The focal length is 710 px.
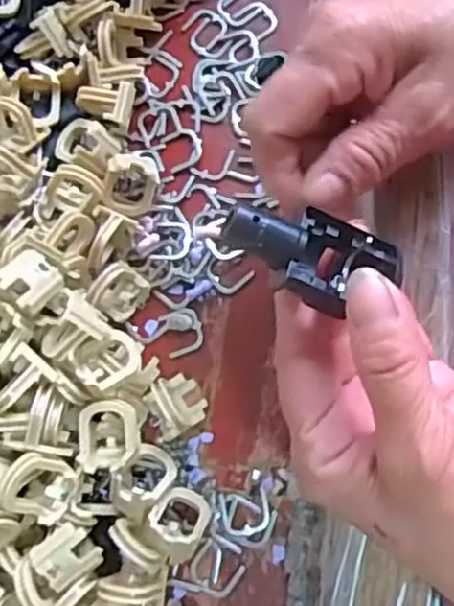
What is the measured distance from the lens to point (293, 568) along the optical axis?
0.287 metres

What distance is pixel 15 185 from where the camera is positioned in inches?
11.72

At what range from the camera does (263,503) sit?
293mm

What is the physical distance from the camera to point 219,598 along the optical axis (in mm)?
290

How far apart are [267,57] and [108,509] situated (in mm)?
203

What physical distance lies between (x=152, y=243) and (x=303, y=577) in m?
0.145

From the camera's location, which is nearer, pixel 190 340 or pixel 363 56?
pixel 363 56

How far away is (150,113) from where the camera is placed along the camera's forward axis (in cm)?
32.3

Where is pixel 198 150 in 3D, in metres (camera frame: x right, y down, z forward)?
(-0.012, -0.069, 0.317)

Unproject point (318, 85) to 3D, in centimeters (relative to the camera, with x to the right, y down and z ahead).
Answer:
(2.8, -6.7, 21.0)

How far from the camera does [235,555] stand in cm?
29.2

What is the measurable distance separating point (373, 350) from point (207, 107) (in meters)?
0.169

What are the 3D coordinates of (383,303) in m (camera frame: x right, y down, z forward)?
(0.044, 0.000, 0.196)

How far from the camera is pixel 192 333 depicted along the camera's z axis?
12.07 inches

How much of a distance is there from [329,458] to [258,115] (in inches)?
4.20

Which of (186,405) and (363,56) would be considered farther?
(186,405)

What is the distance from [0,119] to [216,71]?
9.7 centimetres

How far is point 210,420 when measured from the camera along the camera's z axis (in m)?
0.302

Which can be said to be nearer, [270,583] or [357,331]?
[357,331]

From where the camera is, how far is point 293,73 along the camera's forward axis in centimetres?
21.2

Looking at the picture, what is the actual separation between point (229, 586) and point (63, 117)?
0.678 ft
